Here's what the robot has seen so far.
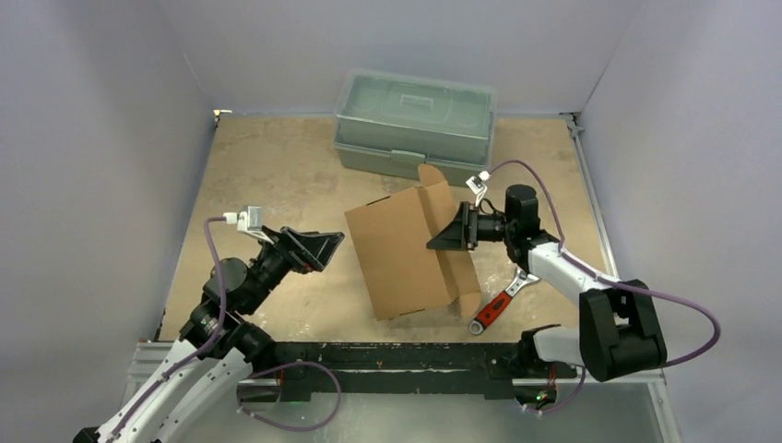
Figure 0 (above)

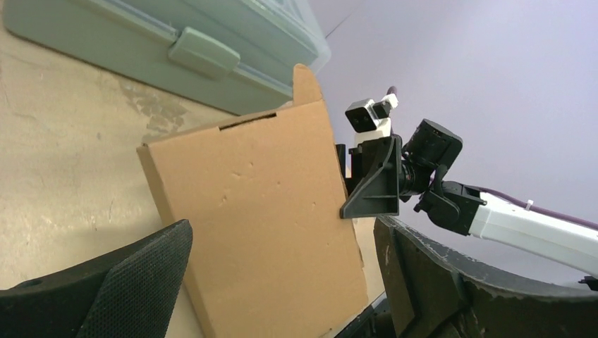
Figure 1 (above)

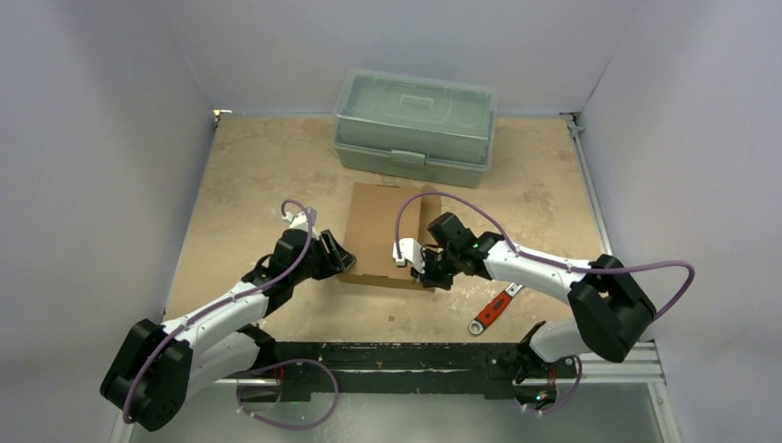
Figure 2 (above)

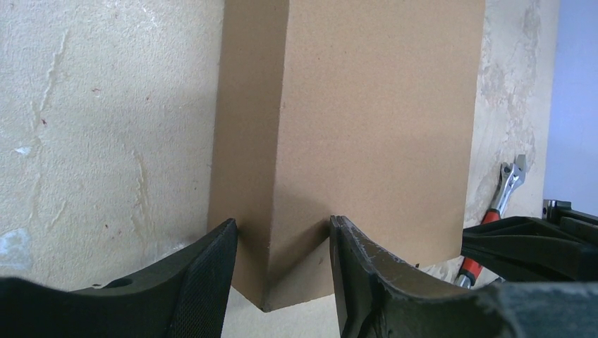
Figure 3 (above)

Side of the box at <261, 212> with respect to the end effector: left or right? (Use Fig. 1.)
Left
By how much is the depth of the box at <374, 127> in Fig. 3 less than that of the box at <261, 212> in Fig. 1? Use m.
0.133 m
